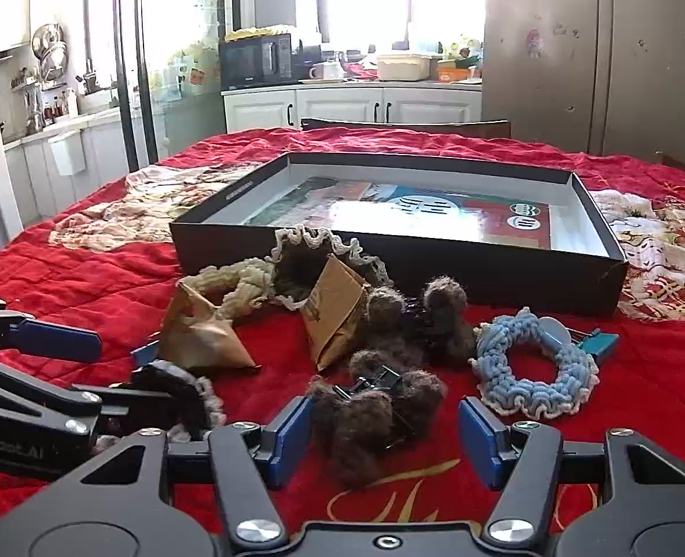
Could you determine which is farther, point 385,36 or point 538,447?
point 385,36

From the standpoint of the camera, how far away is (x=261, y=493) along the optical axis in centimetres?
6.6

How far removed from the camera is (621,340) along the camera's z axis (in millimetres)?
212

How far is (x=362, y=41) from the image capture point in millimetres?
2166

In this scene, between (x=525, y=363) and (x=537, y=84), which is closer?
(x=525, y=363)

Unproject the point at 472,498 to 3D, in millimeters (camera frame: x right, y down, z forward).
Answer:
(47, 82, 140)

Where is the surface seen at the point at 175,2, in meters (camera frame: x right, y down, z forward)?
(-0.930, -1.476, 1.836)

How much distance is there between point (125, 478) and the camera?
0.07 m

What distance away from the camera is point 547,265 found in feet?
0.76

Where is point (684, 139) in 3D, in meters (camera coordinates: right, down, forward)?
(1.165, -0.509, 1.091)

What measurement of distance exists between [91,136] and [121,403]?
2941mm

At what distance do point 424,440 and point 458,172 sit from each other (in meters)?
0.33

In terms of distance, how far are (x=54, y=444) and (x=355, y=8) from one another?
8.370ft

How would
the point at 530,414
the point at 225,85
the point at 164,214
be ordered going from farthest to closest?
the point at 225,85
the point at 164,214
the point at 530,414

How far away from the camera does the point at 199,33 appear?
2.05m

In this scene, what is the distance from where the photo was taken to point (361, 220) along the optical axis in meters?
0.38

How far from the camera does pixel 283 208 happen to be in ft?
1.35

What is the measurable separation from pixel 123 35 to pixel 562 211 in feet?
6.56

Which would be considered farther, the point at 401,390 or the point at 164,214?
the point at 164,214

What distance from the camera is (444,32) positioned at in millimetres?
1939

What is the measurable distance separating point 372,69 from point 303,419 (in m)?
2.15

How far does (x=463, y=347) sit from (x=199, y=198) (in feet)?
1.27

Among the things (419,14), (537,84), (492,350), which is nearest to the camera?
(492,350)
